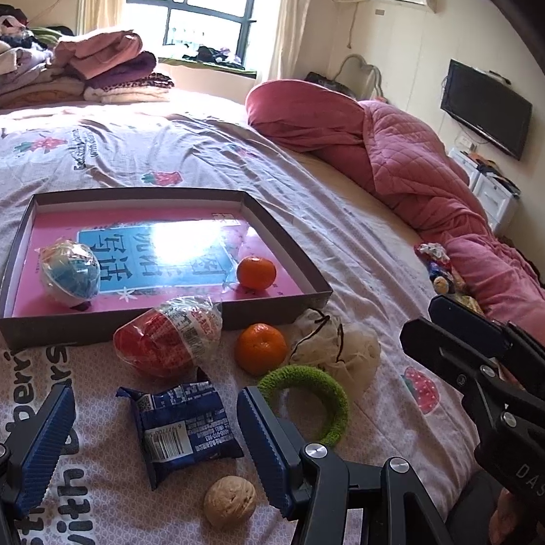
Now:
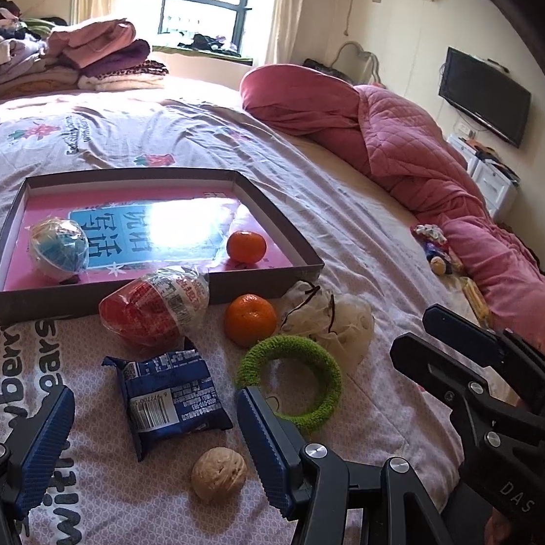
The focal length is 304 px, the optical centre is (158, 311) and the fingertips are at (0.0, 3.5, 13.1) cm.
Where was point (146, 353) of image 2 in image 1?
[160, 384]
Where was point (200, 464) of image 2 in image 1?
[213, 492]
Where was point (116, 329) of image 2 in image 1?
[130, 360]
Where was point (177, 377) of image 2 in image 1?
[191, 410]
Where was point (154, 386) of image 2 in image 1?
[169, 419]
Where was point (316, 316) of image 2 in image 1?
[325, 345]
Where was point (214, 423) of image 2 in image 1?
[225, 452]
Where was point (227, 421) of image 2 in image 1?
[238, 450]
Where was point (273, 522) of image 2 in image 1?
out of view
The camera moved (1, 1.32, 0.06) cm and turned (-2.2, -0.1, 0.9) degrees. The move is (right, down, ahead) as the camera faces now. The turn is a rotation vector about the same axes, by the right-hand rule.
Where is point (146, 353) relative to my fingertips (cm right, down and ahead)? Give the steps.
Same point in image 1: (160, 384)
Lens distortion: small
Corrected for the turn = (160, 384) rotated by (2.2, 0.1, -0.9) degrees = (162, 372)
Disparity in y = 372 - 353 = 19 px
Pixels from centre = 372 - 311 = 61 px
Depth = (focal length * move down - pixels from centre * move ahead) / disparity = (304 * 1.32 - 61 * 0.06) / 19 = (401.28 - 3.66) / 19 = 397.62 / 19 = 20.9 cm
Right of the camera = (x - centre x) * depth / focal length = (146 - 158) * 20.9 / 304 = -0.8 cm
Down from the camera = (y - centre y) * depth / focal length = (353 - 311) * 20.9 / 304 = 2.9 cm
From the fingertips = (right, down, depth) - fingertips = (-0.8, 2.9, 20.9) - (0.0, 3.5, 13.1) = (-0.8, -0.6, 7.8) cm
Between the fingers? no
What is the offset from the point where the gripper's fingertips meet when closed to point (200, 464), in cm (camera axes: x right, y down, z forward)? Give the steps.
Same point in image 1: (213, 492)
Lens distortion: too large to triangulate
Estimated depth: about 16.0 cm
Right of the camera: about 2.4 cm
Down from the camera: about 8.9 cm
From the fingertips = (right, down, depth) - fingertips = (2.4, 8.9, 16.0) - (0.0, 3.5, 13.1) = (2.4, 5.4, 2.9) cm
Between the fingers? no
